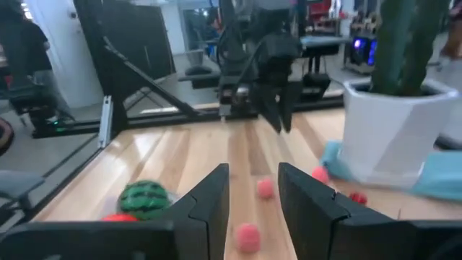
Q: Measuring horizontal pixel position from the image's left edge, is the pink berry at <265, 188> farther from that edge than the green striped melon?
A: yes
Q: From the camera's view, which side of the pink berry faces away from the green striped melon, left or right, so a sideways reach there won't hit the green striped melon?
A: right
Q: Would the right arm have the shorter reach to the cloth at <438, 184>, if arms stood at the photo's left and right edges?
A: yes
